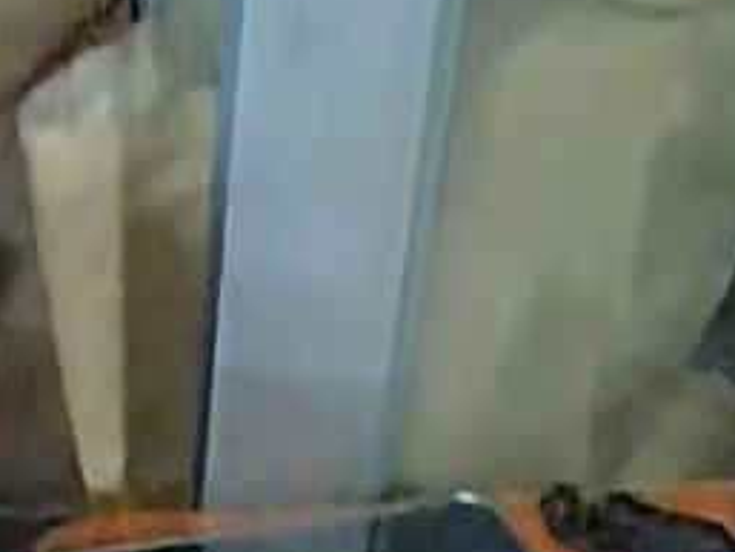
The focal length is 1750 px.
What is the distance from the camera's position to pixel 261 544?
518mm

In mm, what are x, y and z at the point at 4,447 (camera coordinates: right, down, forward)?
(-271, 128, 1288)

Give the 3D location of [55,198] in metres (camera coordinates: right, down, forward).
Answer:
(-0.124, -0.031, 0.694)

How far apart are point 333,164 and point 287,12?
74 mm

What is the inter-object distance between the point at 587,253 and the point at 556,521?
0.861 ft

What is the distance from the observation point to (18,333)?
187.8 cm

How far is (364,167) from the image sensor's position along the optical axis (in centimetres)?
79.5

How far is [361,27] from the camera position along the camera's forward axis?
739 mm

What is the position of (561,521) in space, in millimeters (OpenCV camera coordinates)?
(60, 76, 545)

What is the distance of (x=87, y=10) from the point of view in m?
1.91

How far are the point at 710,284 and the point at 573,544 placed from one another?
0.32 metres

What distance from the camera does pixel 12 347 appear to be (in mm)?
1877

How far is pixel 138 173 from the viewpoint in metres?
0.80

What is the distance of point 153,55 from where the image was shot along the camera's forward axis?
731mm

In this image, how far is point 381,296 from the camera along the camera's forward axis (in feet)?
2.75

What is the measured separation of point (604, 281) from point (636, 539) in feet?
0.91
